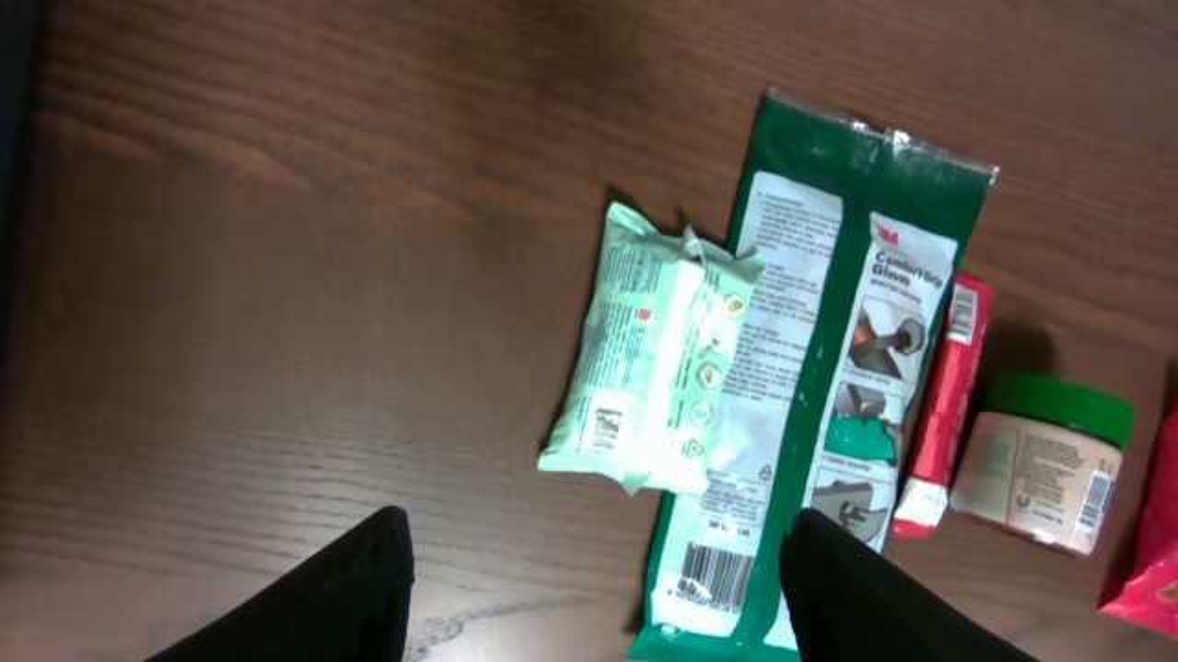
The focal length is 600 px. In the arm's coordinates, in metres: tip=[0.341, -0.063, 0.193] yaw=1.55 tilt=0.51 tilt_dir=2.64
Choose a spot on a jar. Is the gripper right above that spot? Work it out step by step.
Jar: at (1053, 429)
Spot straight below the gripper: (486, 397)
Gap right in the picture ≈ 0.281 m
Gap up in the picture ≈ -0.014 m
Picture right, in the arm's axes = (cos(yaw), sin(yaw)) = (cos(1.55), sin(1.55)) = (0.021, 1.000)
Picture up, in the arm's axes = (-sin(yaw), cos(yaw)) = (-1.000, 0.021)
Move = gap right * picture right + gap up * picture up = 0.281 * (0.021, 1.000) + (-0.014) * (-1.000, 0.021) = (0.020, 0.281) m
Goal = tip + move = (0.341, -0.063) + (0.020, 0.281) = (0.361, 0.218) m
Length of the move = sqrt(0.020^2 + 0.281^2) = 0.282 m
Lined up (within 0.02 m)? 0.282 >= 0.02, so no
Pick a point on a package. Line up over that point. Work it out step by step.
Package: at (672, 291)
Spot straight below the gripper: (486, 397)
Gap right in the picture ≈ 0.082 m
Gap up in the picture ≈ 0.052 m
Picture right, in the arm's axes = (cos(yaw), sin(yaw)) = (cos(1.55), sin(1.55)) = (0.021, 1.000)
Picture up, in the arm's axes = (-sin(yaw), cos(yaw)) = (-1.000, 0.021)
Move = gap right * picture right + gap up * picture up = 0.082 * (0.021, 1.000) + 0.052 * (-1.000, 0.021) = (-0.050, 0.083) m
Goal = tip + move = (0.341, -0.063) + (-0.050, 0.083) = (0.291, 0.020) m
Length of the move = sqrt((-0.050)^2 + 0.083^2) = 0.097 m
Already lined up (within 0.02 m)? 0.097 >= 0.02, so no
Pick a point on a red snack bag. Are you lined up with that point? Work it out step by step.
Red snack bag: at (967, 319)
Spot straight below the gripper: (486, 397)
Gap right in the picture ≈ 0.273 m
Gap up in the picture ≈ 0.043 m
Picture right, in the arm's axes = (cos(yaw), sin(yaw)) = (cos(1.55), sin(1.55)) = (0.021, 1.000)
Picture up, in the arm's axes = (-sin(yaw), cos(yaw)) = (-1.000, 0.021)
Move = gap right * picture right + gap up * picture up = 0.273 * (0.021, 1.000) + 0.043 * (-1.000, 0.021) = (-0.037, 0.274) m
Goal = tip + move = (0.341, -0.063) + (-0.037, 0.274) = (0.304, 0.211) m
Length of the move = sqrt((-0.037)^2 + 0.274^2) = 0.276 m
Lined up (within 0.02 m)? 0.276 >= 0.02, so no
